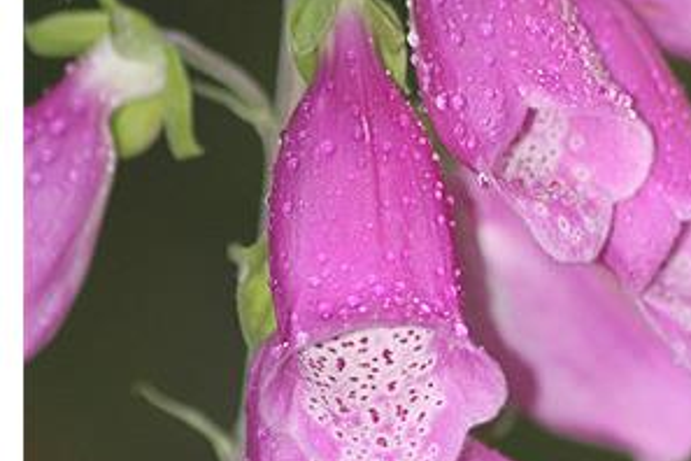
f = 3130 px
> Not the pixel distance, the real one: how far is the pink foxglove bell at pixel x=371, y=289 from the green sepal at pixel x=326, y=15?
Approx. 3.1 centimetres.
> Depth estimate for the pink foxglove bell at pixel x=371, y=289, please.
Approx. 28.8 centimetres.
